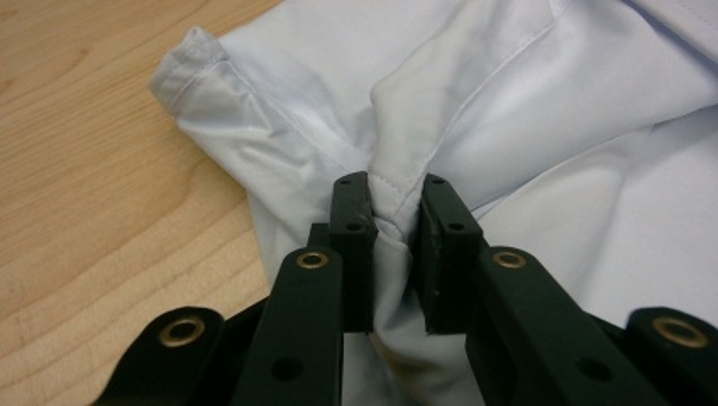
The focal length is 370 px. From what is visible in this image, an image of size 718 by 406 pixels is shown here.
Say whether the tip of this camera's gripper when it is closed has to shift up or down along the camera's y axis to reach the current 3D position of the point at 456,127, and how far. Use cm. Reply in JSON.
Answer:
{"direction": "up", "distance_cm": 2.9}

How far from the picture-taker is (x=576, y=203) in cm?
10.1

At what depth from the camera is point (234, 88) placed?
113 millimetres

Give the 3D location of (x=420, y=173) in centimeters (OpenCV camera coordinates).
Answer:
(1.7, -0.8, 9.8)

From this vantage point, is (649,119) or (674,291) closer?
(674,291)

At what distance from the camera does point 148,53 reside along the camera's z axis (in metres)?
0.165

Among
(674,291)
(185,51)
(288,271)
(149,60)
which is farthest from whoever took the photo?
(149,60)

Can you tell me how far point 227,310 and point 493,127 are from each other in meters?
0.095

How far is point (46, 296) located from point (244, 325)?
0.083m

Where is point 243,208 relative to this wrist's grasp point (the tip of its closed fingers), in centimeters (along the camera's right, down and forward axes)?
(-4.6, -0.5, 0.0)

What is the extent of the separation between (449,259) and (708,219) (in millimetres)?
82

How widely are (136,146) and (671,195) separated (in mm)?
179

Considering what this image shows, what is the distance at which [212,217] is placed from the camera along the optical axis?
0.120 metres

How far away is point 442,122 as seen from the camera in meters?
0.104

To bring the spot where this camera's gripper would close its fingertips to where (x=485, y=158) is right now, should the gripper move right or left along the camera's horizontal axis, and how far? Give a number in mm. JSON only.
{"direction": "right", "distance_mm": 26}

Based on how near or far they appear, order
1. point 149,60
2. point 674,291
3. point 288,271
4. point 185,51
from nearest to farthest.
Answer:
point 288,271 → point 674,291 → point 185,51 → point 149,60

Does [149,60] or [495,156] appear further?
[149,60]

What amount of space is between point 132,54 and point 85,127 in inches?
1.72

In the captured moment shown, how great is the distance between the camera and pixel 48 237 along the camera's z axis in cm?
11.9

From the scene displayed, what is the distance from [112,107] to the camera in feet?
0.489

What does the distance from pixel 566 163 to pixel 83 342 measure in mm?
150

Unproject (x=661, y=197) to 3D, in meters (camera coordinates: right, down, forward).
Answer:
(0.089, -0.002, 0.106)

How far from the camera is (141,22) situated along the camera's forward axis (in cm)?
17.8

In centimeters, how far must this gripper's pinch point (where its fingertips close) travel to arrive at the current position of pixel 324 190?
2.4

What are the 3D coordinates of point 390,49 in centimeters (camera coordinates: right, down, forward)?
(1.3, -6.1, 14.6)

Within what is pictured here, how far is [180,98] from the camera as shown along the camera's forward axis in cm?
11.3

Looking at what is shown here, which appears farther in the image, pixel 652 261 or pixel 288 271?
pixel 652 261
